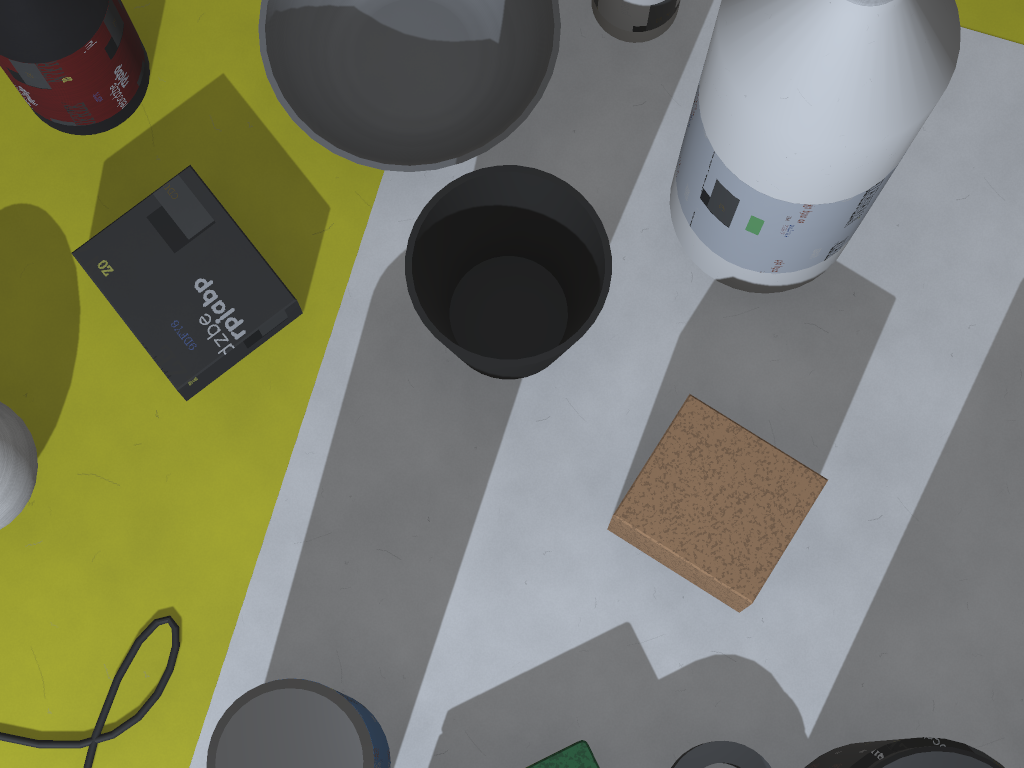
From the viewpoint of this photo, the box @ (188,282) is 944 millimeters away.
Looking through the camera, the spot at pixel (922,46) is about 722 millimeters away.
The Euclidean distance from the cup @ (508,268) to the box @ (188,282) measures 148 millimeters.
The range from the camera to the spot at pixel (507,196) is 906 millimeters.
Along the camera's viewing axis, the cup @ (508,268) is 970 millimeters out.
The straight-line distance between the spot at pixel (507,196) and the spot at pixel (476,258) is 64 millimeters.
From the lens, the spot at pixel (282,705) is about 817 millimeters away.
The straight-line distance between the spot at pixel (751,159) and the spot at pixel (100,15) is 291 millimeters.
